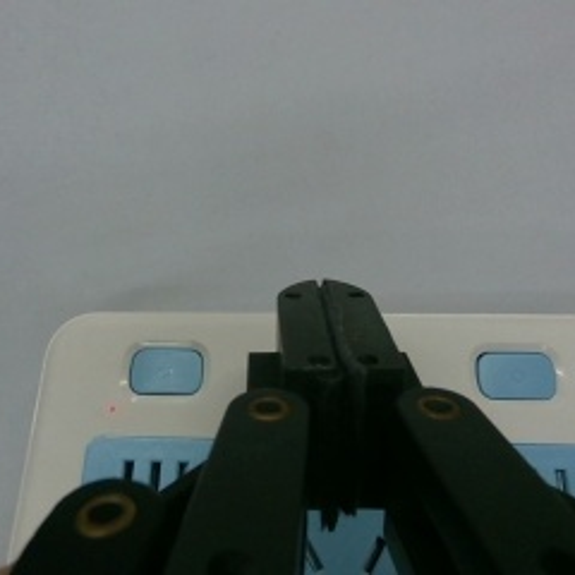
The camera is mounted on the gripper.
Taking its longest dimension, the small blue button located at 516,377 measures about 2 centimetres.
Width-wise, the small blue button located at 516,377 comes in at 1 centimetre.
